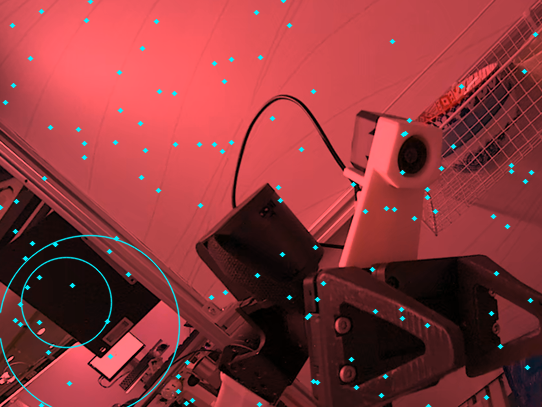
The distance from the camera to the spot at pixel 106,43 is 70.8 centimeters.
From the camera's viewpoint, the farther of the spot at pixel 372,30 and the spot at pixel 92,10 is the spot at pixel 92,10.
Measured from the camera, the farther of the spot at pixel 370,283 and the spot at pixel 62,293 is the spot at pixel 62,293.
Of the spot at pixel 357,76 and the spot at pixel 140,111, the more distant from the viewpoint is the spot at pixel 140,111.
